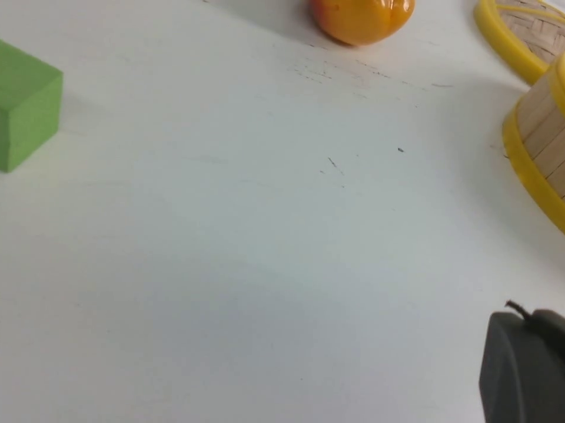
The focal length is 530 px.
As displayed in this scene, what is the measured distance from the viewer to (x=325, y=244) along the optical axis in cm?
26.5

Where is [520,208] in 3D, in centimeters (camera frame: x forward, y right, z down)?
(35.7, 16.3, -0.2)

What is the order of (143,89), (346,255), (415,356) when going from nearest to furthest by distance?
1. (415,356)
2. (346,255)
3. (143,89)

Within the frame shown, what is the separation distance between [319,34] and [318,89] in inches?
2.91

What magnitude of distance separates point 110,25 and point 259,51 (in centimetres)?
9.4

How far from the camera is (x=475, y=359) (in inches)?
9.86

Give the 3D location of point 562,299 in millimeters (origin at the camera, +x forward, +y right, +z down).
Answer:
(306, 166, 52)

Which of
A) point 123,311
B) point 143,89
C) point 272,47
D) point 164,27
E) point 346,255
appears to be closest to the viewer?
point 123,311

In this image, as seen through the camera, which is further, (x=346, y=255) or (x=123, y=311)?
(x=346, y=255)

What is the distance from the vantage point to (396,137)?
1.169 feet

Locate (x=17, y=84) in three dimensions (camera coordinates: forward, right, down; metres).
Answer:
(0.210, -0.100, -0.048)

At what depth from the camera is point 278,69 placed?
0.355 meters

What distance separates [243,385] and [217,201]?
0.303 ft

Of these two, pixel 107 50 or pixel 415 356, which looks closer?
pixel 415 356

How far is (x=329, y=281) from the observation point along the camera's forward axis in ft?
0.820

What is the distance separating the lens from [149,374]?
0.191 meters

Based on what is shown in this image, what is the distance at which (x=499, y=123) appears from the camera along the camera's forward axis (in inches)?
16.83

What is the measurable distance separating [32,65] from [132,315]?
10.7 cm

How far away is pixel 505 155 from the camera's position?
15.59 inches

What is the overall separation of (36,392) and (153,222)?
3.29 inches

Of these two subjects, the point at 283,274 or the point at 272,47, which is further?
the point at 272,47

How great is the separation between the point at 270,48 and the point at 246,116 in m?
0.083

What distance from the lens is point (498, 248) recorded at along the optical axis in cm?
31.7
